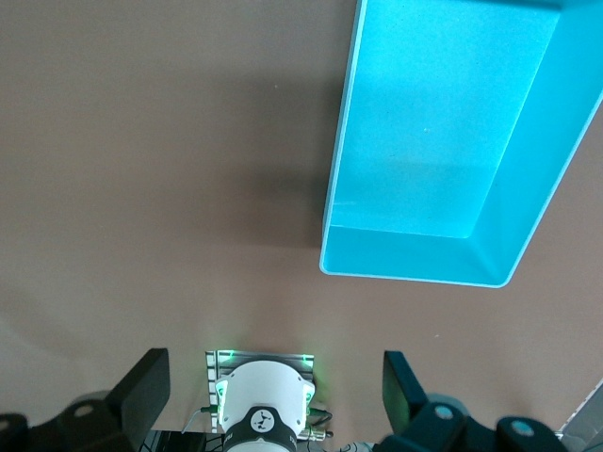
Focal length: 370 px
- Which of pixel (217, 393) and pixel (37, 161) is at the front, depth-wise?
= pixel (37, 161)
- How much farther from the viewer is pixel (73, 336) than pixel (48, 42) in inches? Number only.
= 9.4
- From where the camera sits, does pixel (564, 181) lie nearer than pixel (484, 302)? Yes or no?
= Yes.
- Report the depth value at pixel (334, 212). I need it in inches. Number only.
= 20.3
